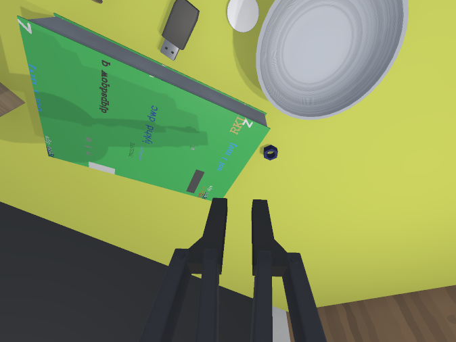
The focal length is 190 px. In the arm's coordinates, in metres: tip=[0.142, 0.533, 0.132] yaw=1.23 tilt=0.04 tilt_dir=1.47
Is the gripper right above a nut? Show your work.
Nut: pixel (271, 155)
Going straight down, the gripper lands at: (239, 141)
Error right in the picture: about 0.041 m
Error up in the picture: about -0.041 m
Picture right, in the arm's axes = (cos(yaw), sin(yaw)) = (cos(1.23), sin(1.23)) = (0.334, 0.942)
Picture up, in the arm's axes = (-sin(yaw), cos(yaw)) = (-0.942, 0.334)
Move = error right * picture right + error up * picture up = 0.041 * (0.334, 0.942) + (-0.041) * (-0.942, 0.334) = (0.052, 0.025) m
New position = tip + move = (0.142, 0.533) + (0.052, 0.025) = (0.194, 0.558) m
Length of the move = sqrt(0.052^2 + 0.025^2) = 0.058 m
Lined up (within 0.02 m)? 0.058 >= 0.02, so no
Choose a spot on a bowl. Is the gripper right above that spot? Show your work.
Bowl: pixel (330, 42)
Going straight down, the gripper lands at: (239, 141)
Error right in the picture: about 0.073 m
Error up in the picture: about 0.081 m
Picture right, in the arm's axes = (cos(yaw), sin(yaw)) = (cos(1.23), sin(1.23)) = (0.334, 0.942)
Picture up, in the arm's axes = (-sin(yaw), cos(yaw)) = (-0.942, 0.334)
Move = error right * picture right + error up * picture up = 0.073 * (0.334, 0.942) + 0.081 * (-0.942, 0.334) = (-0.052, 0.096) m
New position = tip + move = (0.142, 0.533) + (-0.052, 0.096) = (0.090, 0.629) m
Length of the move = sqrt((-0.052)^2 + 0.096^2) = 0.109 m
Lined up (within 0.02 m)? 0.109 >= 0.02, so no
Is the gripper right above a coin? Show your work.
Coin: pixel (243, 12)
Going straight down, the gripper lands at: (239, 141)
Error right in the picture: about 0.000 m
Error up in the picture: about 0.099 m
Picture right, in the arm's axes = (cos(yaw), sin(yaw)) = (cos(1.23), sin(1.23)) = (0.334, 0.942)
Picture up, in the arm's axes = (-sin(yaw), cos(yaw)) = (-0.942, 0.334)
Move = error right * picture right + error up * picture up = 0.000 * (0.334, 0.942) + 0.099 * (-0.942, 0.334) = (-0.093, 0.033) m
New position = tip + move = (0.142, 0.533) + (-0.093, 0.033) = (0.049, 0.566) m
Length of the move = sqrt((-0.093)^2 + 0.033^2) = 0.099 m
Lined up (within 0.02 m)? 0.099 >= 0.02, so no
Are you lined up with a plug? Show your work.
Plug: pixel (178, 27)
Going straight down, the gripper lands at: (239, 141)
Error right in the picture: about -0.048 m
Error up in the picture: about 0.088 m
Picture right, in the arm's axes = (cos(yaw), sin(yaw)) = (cos(1.23), sin(1.23)) = (0.334, 0.942)
Picture up, in the arm's axes = (-sin(yaw), cos(yaw)) = (-0.942, 0.334)
Move = error right * picture right + error up * picture up = -0.048 * (0.334, 0.942) + 0.088 * (-0.942, 0.334) = (-0.099, -0.016) m
New position = tip + move = (0.142, 0.533) + (-0.099, -0.016) = (0.043, 0.517) m
Length of the move = sqrt((-0.099)^2 + (-0.016)^2) = 0.100 m
Lined up (within 0.02 m)? 0.100 >= 0.02, so no
